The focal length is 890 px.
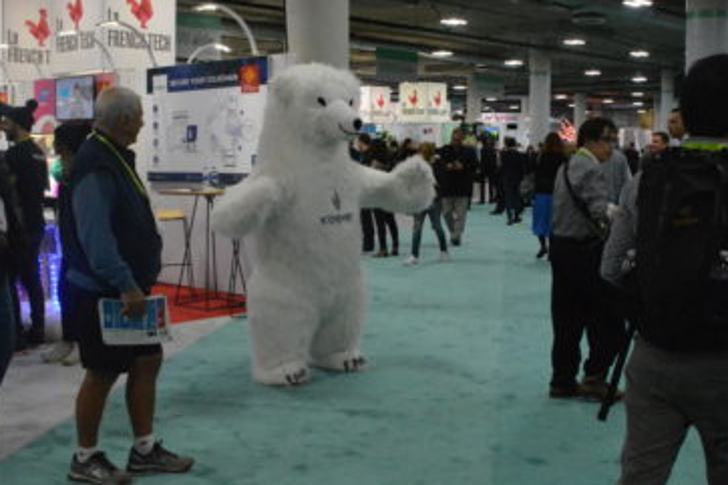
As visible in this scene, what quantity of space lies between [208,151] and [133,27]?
8.38 feet

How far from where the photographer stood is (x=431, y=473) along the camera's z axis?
380 cm

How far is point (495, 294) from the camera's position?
8.40 metres

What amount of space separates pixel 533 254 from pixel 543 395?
6668 millimetres

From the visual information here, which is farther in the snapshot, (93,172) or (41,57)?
(41,57)

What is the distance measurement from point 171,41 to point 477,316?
5.36 meters

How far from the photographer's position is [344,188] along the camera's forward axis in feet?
17.0

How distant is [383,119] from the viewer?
24.6m

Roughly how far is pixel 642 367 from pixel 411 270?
24.7 ft

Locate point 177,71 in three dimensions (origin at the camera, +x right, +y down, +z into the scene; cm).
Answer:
(-179, -164, 853)

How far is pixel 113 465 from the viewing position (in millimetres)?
3692

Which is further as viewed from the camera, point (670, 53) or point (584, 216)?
point (670, 53)

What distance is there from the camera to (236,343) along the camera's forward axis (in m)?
6.36

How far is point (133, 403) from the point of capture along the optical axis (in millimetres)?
3614

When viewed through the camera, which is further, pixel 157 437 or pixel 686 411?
pixel 157 437

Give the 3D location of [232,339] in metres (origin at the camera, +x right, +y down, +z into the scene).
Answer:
(-0.96, 0.71, 6.49)

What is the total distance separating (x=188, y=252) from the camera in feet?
28.2

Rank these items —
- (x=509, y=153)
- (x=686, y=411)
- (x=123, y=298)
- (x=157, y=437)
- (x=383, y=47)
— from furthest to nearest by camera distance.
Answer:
(x=383, y=47) > (x=509, y=153) > (x=157, y=437) > (x=123, y=298) > (x=686, y=411)

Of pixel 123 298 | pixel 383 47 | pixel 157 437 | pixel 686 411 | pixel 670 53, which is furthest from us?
pixel 670 53

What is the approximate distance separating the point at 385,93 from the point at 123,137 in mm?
21892

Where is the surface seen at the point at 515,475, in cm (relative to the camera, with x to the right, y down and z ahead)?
(64, 99, 379)

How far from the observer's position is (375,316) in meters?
7.31

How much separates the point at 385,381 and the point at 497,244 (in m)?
7.51
